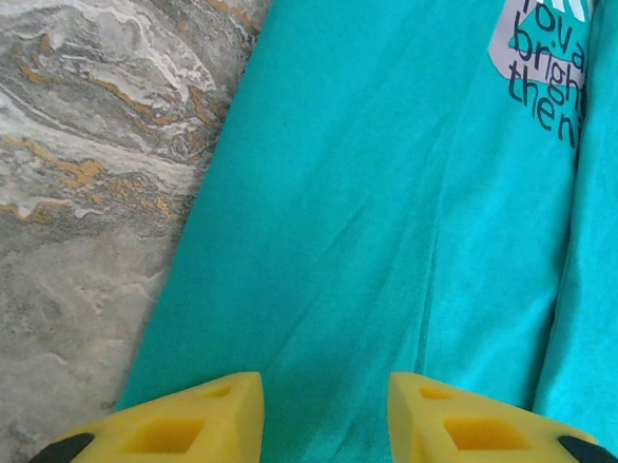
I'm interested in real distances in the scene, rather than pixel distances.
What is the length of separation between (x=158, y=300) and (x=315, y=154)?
2.08 inches

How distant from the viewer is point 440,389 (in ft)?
0.26

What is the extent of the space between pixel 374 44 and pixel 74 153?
8.6 centimetres

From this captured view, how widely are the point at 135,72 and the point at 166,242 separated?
3.6 cm

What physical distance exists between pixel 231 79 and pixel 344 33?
3.8 centimetres

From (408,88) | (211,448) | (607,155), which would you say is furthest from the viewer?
(607,155)

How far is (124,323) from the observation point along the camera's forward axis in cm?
8.3

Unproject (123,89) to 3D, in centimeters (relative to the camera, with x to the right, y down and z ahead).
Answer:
(-3.8, -2.9, 8.6)

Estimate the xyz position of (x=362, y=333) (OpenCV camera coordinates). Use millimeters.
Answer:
(14, 28, 112)

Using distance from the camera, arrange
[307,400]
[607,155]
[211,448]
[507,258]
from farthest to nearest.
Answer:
[607,155]
[507,258]
[307,400]
[211,448]

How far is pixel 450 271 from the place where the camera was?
0.433 feet

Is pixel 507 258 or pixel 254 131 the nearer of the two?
pixel 254 131

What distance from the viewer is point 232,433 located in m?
0.07

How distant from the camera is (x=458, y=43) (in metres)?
0.14

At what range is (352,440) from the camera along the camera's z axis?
0.355 ft

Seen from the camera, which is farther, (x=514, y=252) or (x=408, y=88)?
(x=514, y=252)

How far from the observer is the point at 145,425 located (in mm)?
69

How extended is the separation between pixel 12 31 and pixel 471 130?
12.9 cm

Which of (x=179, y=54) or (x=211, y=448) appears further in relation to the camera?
(x=179, y=54)

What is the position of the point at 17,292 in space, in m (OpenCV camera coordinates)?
(-0.052, 0.011, 0.074)

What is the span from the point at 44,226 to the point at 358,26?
0.310 feet

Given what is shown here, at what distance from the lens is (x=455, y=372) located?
0.13 metres

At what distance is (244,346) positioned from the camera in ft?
0.31
